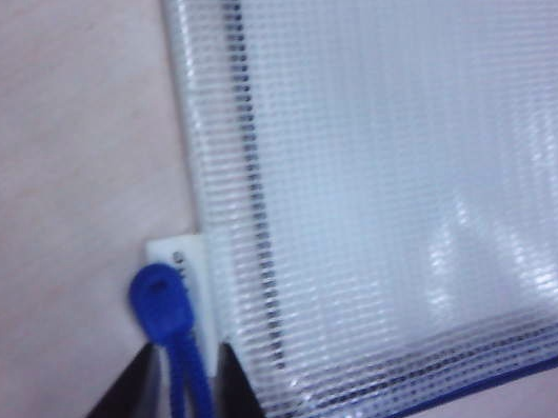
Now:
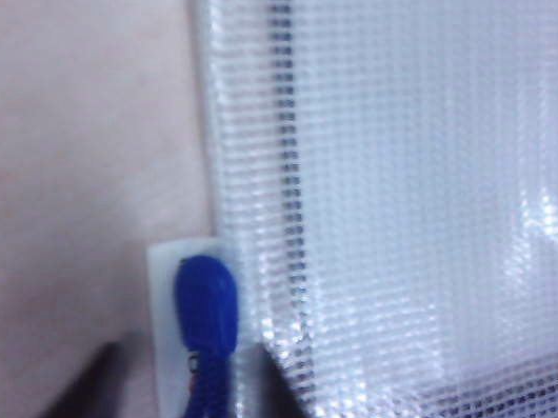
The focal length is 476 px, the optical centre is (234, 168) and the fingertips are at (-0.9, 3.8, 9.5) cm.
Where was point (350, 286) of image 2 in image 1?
[308, 270]
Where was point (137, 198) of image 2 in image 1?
[134, 205]
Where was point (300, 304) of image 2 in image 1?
[271, 285]
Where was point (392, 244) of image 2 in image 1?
[339, 235]
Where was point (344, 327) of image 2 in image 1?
[307, 303]
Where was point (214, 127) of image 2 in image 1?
[193, 148]
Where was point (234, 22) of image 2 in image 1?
[204, 68]
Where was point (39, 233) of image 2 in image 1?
[59, 236]
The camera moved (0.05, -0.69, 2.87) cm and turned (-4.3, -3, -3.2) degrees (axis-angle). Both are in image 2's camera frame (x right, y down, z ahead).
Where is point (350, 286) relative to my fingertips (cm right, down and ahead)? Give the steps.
In image 1: (308, 270)
Lens distortion: small
Corrected for the turn = (308, 270) rotated by (4.3, 3, 3.2) degrees = (328, 239)
Disparity in y = 239 − 286 = -47 px
Pixels from centre = 239 − 168 = 71 px
Depth = (focal length × move down − pixels from centre × move ahead) ÷ disparity = (476 × (-0.69) − 71 × 2.87) ÷ (-47) = (-328.44 − 203.77) ÷ (-47) = -532.21 ÷ (-47) = 11.3 cm
Right of the camera = (x − centre x) × depth ÷ focal length = (350 − 234) × 11.3 ÷ 476 = 2.8 cm
Down from the camera = (y − centre y) × depth ÷ focal length = (286 − 168) × 11.3 ÷ 476 = 2.8 cm
From the fingertips = (right, down, depth) − fingertips = (2.8, 2.8, 11.3) − (-0.9, 3.8, 9.5) = (3.7, -1.0, 1.8) cm
Is that point where the fingertips would close? no
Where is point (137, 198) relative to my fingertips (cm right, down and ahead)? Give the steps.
In image 1: (134, 205)
Lens distortion: small
Corrected for the turn = (134, 205) rotated by (4.3, 3, 3.2) degrees = (159, 164)
Disparity in y = 164 − 198 = -34 px
Pixels from centre = 164 − 168 = -4 px
Depth = (focal length × move down − pixels from centre × move ahead) ÷ disparity = (476 × (-0.69) − (-4) × 2.87) ÷ (-34) = (-328.44 − (-11.48)) ÷ (-34) = -316.96 ÷ (-34) = 9.3 cm
Right of the camera = (x − centre x) × depth ÷ focal length = (137 − 234) × 9.3 ÷ 476 = -1.9 cm
Down from the camera = (y − centre y) × depth ÷ focal length = (198 − 168) × 9.3 ÷ 476 = 0.6 cm
From the fingertips = (right, down, depth) − fingertips = (-1.9, 0.6, 9.3) − (-0.9, 3.8, 9.5) = (-1.0, -3.2, -0.2) cm
Is that point where the fingertips would close? no
